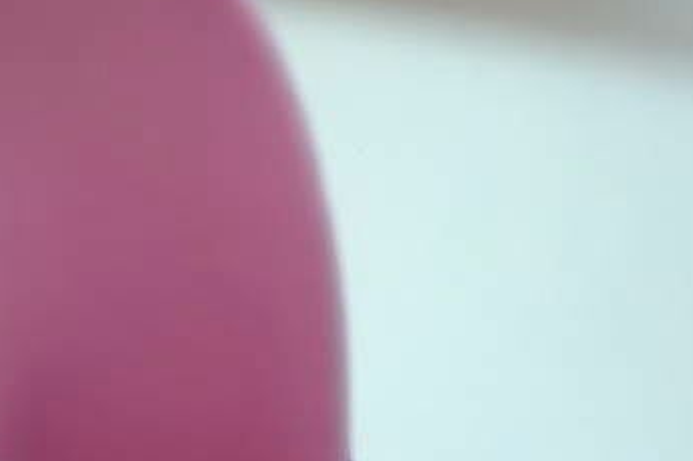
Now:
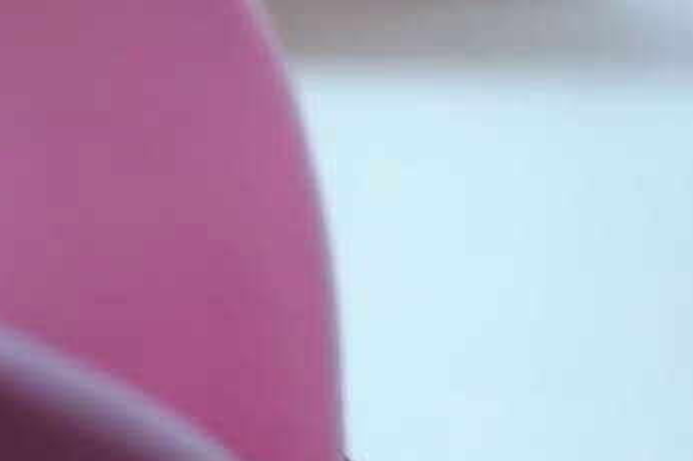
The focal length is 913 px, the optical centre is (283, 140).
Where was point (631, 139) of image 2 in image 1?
[677, 138]
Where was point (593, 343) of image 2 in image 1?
[588, 359]
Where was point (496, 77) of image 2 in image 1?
[540, 47]
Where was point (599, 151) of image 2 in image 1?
[638, 146]
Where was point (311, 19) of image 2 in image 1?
out of view
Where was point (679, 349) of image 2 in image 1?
[685, 382]
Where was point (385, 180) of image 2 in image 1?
[396, 142]
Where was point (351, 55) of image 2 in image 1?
[387, 0]
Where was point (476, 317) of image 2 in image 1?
[464, 308]
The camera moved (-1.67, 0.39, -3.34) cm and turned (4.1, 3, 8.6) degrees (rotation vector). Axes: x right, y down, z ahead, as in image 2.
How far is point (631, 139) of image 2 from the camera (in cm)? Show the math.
In image 1: (677, 138)
Lens distortion: small
Without the rotation = (677, 138) rotated by (-4.1, -3, -8.6) degrees = (622, 148)
Parallax in x = 622 - 631 = -9 px, too small to triangulate
Estimated depth ~ 39.0 cm
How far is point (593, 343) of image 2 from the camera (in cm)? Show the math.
In image 1: (588, 359)
Lens distortion: small
Without the rotation = (588, 359) rotated by (-4.1, -3, -8.6) degrees = (575, 380)
Parallax in y = 380 - 343 = 37 px
Pixels from centre = 380 - 140 = 240 px
Depth = (focal length * move down - pixels from centre * move ahead) / parallax = (913 * 0.39 - 240 * (-3.34)) / 37 = (356.07 - (-801.6)) / 37 = 1157.67 / 37 = 31.3 cm
